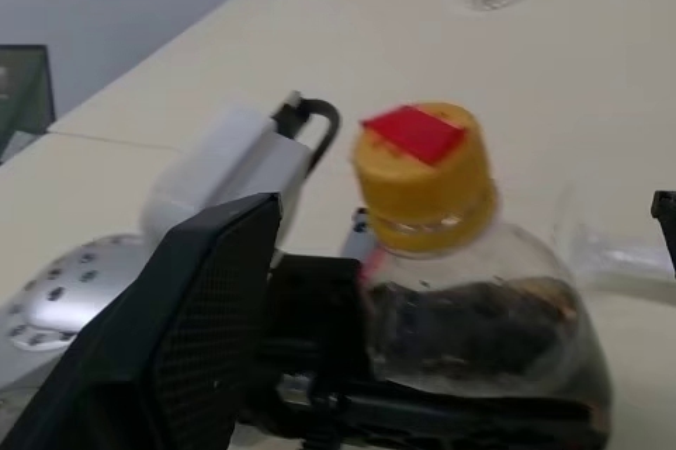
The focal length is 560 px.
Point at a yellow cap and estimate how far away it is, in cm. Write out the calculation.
Position in the image: (423, 170)
Endpoints: (362, 194), (486, 162)
Apparent span = √((486 - 362)² + (194 - 162)²) = 128 px
True span ≈ 2.7 cm
Depth = focal length × true span / apparent span = 560 × 2.7 / 128 = 11.8 cm
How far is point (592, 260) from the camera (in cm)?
31.3
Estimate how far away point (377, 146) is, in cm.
11.8
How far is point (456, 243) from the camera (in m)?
0.124
